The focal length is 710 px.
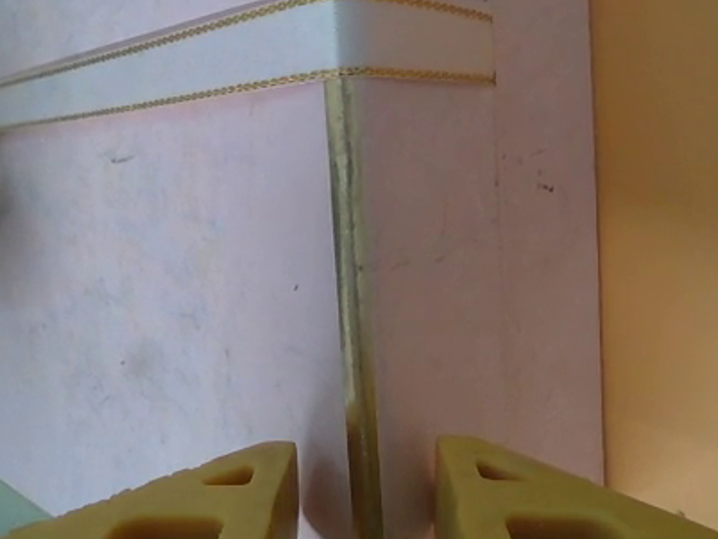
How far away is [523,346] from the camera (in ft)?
0.379

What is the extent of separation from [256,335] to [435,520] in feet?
0.113

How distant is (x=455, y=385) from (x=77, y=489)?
0.100m

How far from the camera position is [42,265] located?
15.1 centimetres

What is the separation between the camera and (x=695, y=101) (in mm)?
120

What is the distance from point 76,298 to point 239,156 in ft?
0.208

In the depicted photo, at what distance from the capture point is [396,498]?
0.300 ft

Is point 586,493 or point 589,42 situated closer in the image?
point 586,493

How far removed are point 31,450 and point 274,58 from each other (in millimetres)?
131

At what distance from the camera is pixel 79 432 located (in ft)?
0.497

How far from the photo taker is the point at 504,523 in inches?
2.82

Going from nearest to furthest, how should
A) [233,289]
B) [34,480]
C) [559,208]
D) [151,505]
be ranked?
1. [151,505]
2. [233,289]
3. [559,208]
4. [34,480]

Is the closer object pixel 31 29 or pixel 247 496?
pixel 247 496

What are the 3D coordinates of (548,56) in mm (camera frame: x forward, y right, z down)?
(116, 32, -36)

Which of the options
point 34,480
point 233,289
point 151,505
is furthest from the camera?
point 34,480

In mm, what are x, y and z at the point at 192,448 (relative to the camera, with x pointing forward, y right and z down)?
(119, -27, 29)

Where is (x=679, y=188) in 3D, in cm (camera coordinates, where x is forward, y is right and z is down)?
(12.5, 5.8, -1.5)

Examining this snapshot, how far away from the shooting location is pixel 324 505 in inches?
3.76

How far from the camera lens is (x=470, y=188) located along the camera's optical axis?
100 mm

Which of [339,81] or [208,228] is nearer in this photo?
[339,81]

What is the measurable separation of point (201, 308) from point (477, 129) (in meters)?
0.049

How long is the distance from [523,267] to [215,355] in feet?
0.165

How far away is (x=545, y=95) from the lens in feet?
0.381
